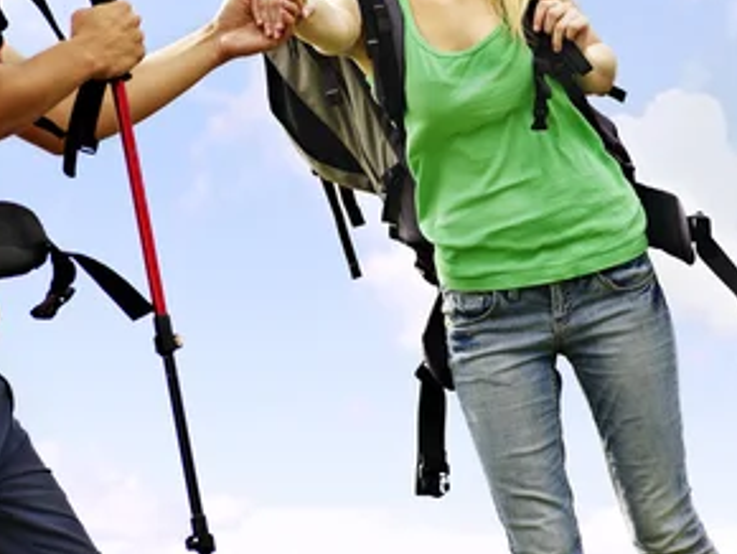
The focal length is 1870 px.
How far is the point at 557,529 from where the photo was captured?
6.73 meters

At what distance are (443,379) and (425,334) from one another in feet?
0.63

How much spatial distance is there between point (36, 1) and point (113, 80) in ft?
1.26

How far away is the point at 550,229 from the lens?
6704 mm

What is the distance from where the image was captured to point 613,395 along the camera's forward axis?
6778mm

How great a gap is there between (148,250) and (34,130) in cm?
55

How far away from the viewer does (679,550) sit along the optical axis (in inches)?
273

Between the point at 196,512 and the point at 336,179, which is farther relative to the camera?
the point at 336,179

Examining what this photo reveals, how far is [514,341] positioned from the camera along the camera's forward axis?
6.73m

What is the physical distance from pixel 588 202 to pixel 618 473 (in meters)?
1.01

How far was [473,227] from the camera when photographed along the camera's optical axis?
677cm

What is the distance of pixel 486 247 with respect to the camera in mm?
6766

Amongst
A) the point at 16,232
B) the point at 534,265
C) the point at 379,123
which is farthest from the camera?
the point at 379,123

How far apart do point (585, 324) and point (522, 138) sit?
28.6 inches

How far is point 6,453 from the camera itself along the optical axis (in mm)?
5548

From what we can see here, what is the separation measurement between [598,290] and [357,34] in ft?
4.47

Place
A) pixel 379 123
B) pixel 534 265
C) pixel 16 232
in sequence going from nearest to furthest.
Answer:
pixel 16 232 → pixel 534 265 → pixel 379 123

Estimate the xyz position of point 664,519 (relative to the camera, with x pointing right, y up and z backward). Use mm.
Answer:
(1076, -880, -6907)

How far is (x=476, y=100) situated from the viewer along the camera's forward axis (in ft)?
22.4

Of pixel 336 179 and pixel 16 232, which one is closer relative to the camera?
pixel 16 232

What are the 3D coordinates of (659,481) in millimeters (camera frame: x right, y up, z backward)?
(1056, -741, -6886)

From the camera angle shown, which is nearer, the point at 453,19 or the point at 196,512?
the point at 196,512

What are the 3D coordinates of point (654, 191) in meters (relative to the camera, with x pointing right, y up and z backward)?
(1.11, 0.33, -7.29)
